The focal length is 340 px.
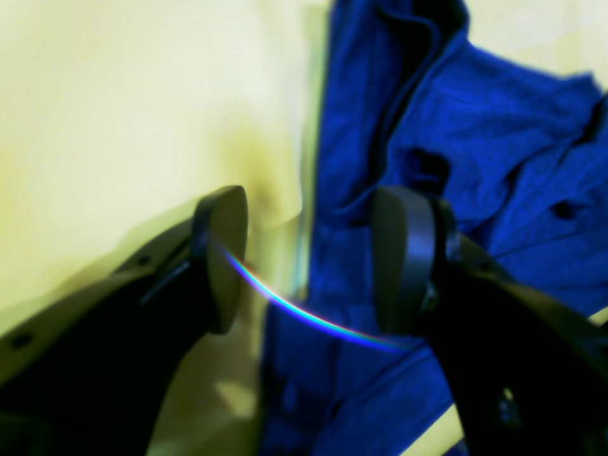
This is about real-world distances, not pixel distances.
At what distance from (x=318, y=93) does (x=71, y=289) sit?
3.98 inches

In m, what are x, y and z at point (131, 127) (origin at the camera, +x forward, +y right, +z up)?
(0.098, -0.047, 0.028)

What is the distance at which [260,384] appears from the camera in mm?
128

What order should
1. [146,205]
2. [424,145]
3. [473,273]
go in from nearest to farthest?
[473,273]
[146,205]
[424,145]

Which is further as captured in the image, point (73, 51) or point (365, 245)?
point (365, 245)

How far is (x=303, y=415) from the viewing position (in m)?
0.14

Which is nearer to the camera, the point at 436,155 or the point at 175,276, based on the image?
the point at 175,276

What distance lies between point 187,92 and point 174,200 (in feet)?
0.10

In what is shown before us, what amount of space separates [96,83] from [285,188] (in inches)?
2.49

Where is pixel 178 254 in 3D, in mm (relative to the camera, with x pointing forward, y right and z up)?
(84, -30, -6)

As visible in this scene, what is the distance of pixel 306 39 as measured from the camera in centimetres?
12.4

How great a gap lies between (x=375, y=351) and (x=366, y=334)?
0.034 feet

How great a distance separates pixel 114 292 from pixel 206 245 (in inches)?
0.82

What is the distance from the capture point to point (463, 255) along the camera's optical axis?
0.267ft

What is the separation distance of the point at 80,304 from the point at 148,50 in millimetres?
71

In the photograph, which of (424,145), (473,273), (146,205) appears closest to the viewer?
(473,273)

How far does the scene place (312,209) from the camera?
133mm

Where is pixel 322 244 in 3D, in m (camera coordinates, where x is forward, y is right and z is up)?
(0.134, 0.007, -0.007)

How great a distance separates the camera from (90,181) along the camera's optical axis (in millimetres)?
94

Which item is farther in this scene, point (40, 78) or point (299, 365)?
point (299, 365)

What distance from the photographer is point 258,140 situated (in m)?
0.12

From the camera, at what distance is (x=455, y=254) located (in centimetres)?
8.0

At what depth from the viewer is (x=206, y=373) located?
0.12 metres
